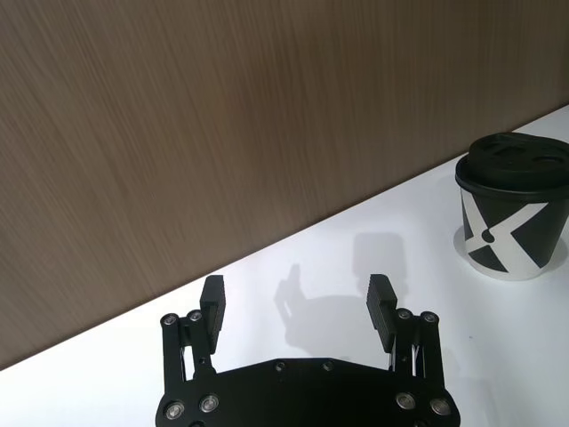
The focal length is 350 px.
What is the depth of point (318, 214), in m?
0.447
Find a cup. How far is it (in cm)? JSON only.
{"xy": [512, 175], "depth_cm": 24.8}
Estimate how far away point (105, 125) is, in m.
0.299
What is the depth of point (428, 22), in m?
0.407
